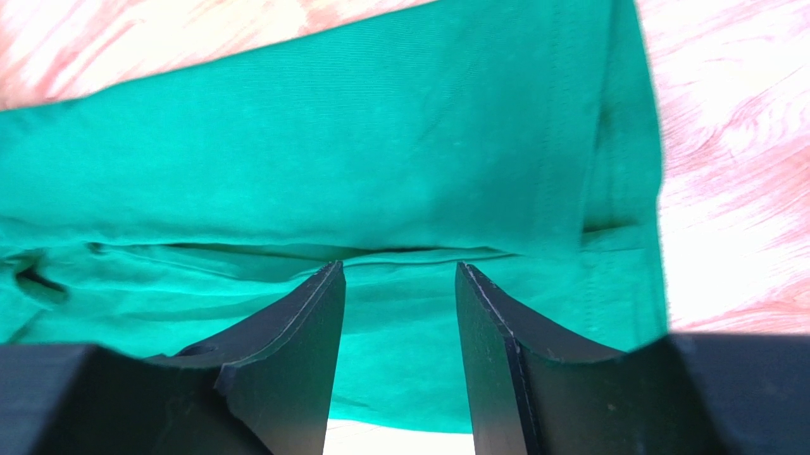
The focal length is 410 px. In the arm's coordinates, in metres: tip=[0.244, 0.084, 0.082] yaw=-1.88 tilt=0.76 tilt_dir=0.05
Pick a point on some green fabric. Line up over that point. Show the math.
Green fabric: pixel (420, 139)
Going straight down, the gripper lands at: (441, 236)
Gap right in the picture ≈ -0.011 m
Gap up in the picture ≈ 0.050 m
Picture right, in the arm's axes = (cos(yaw), sin(yaw)) = (cos(-1.88), sin(-1.88)) = (-0.304, -0.953)
Picture up, in the arm's axes = (-sin(yaw), cos(yaw)) = (0.953, -0.304)
Move = gap right × picture right + gap up × picture up = -0.011 × (-0.304, -0.953) + 0.050 × (0.953, -0.304) = (0.051, -0.005) m
New position = tip + move = (0.244, 0.084) + (0.051, -0.005) = (0.295, 0.079) m
Length of the move = √(0.051² + (-0.005)²) = 0.051 m
Lined up before moving (within 0.02 m)? 0.051 ≥ 0.02, so no
